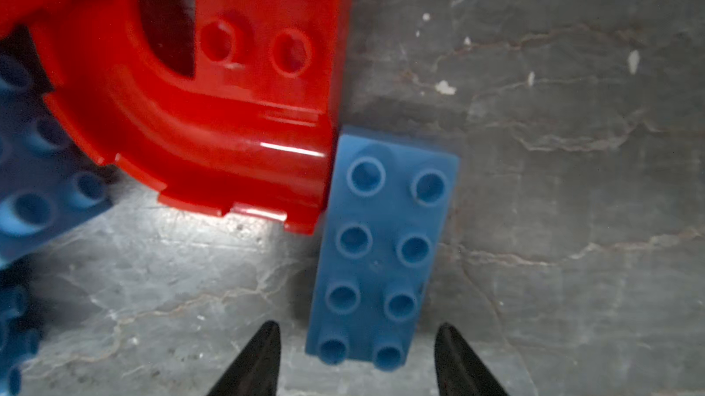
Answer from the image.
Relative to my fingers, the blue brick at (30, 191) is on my left.
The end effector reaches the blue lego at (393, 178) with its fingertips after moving 0.7 centimeters right, 5.2 centimeters up and 0.4 centimeters forward.
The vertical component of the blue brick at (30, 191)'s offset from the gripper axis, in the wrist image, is 5.3 centimeters up.
